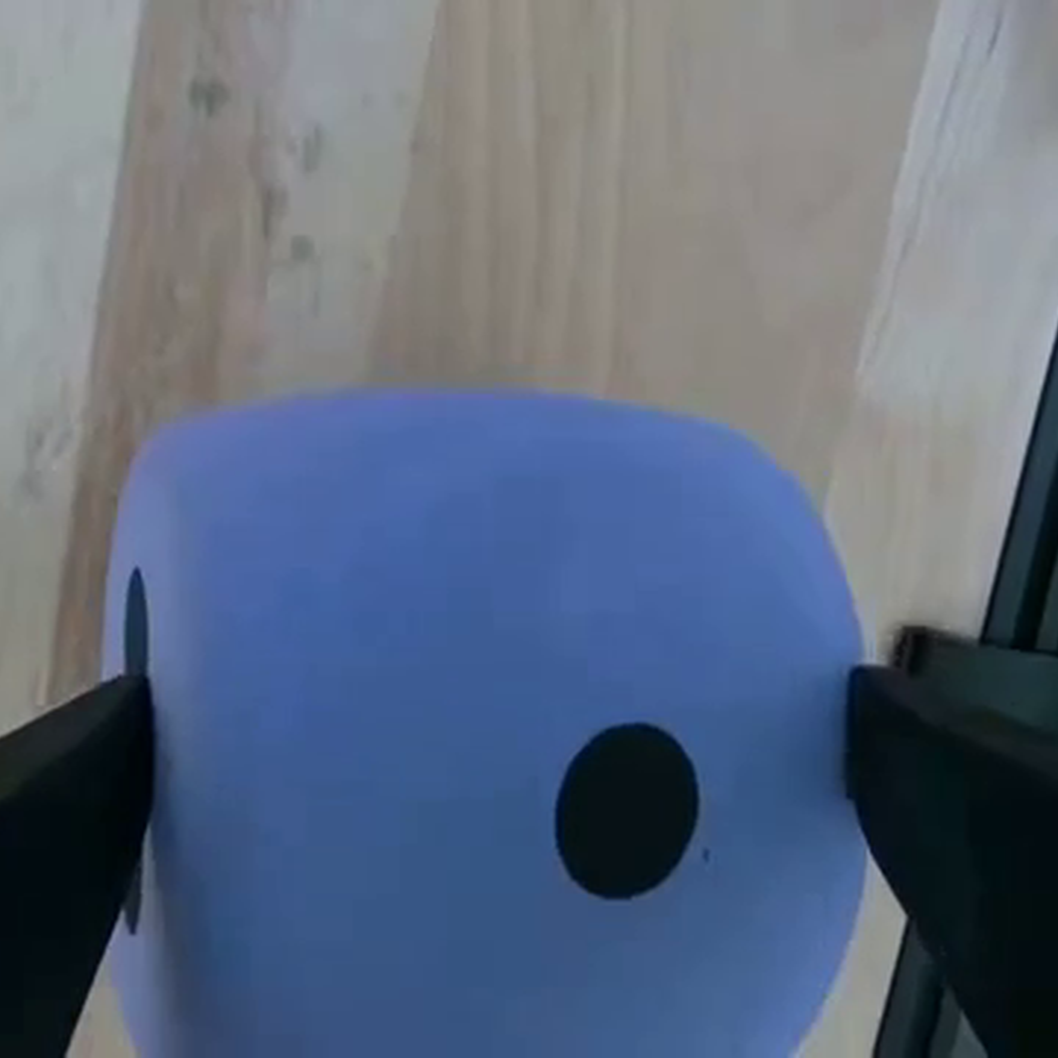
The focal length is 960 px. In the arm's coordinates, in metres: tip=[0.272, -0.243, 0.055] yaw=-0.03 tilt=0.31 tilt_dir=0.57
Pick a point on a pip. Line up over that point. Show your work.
Pip: pixel (627, 812)
Spot straight below the gripper: (495, 705)
Offset right in the image ≈ 0.008 m
Offset up in the image ≈ -0.006 m
Image right, in the arm's axes = (cos(yaw), sin(yaw)) = (cos(-0.03), sin(-0.03)) = (1.000, -0.030)
Image up, in the arm's axes = (-sin(yaw), cos(yaw)) = (0.030, 1.000)
Move = offset right × image right + offset up × image up = 0.008 × (1.000, -0.030) + (-0.006) × (0.030, 1.000) = (0.008, -0.006) m
New position = tip + move = (0.272, -0.243) + (0.008, -0.006) = (0.280, -0.249) m
Distance to move = √(0.008² + (-0.006)²) = 0.010 m
Lined up already (within 0.02 m)? 0.010 < 0.02, so yes
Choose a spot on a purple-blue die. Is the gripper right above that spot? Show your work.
Purple-blue die: pixel (459, 589)
Spot straight below the gripper: (495, 705)
Offset right in the image ≈ -0.009 m
Offset up in the image ≈ 0.017 m
Image right, in the arm's axes = (cos(yaw), sin(yaw)) = (cos(-0.03), sin(-0.03)) = (1.000, -0.030)
Image up, in the arm's axes = (-sin(yaw), cos(yaw)) = (0.030, 1.000)
Move = offset right × image right + offset up × image up = -0.009 × (1.000, -0.030) + 0.017 × (0.030, 1.000) = (-0.008, 0.017) m
New position = tip + move = (0.272, -0.243) + (-0.008, 0.017) = (0.264, -0.226) m
Distance to move = √((-0.008)² + 0.017²) = 0.019 m
Lined up (within 0.02 m)? 0.019 < 0.02, so yes
